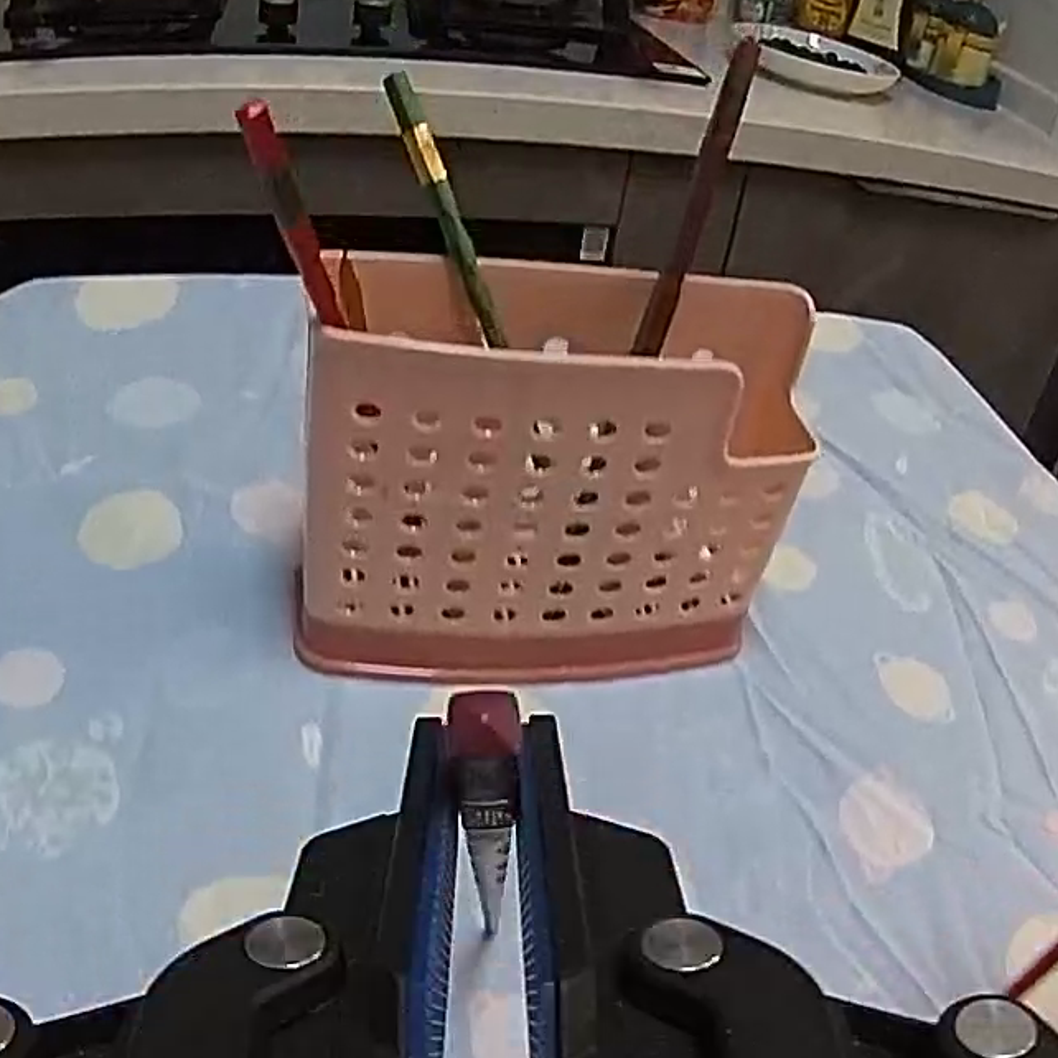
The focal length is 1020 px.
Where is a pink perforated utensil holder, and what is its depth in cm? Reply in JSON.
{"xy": [577, 508], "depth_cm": 34.2}
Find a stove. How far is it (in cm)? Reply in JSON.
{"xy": [65, 2], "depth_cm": 89.5}
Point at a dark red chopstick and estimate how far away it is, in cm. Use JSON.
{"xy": [256, 122], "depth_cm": 23.8}
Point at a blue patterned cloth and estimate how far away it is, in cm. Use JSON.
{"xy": [37, 739], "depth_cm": 32.9}
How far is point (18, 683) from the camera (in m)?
0.346
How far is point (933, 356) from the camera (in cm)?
67.4
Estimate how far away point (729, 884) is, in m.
0.323
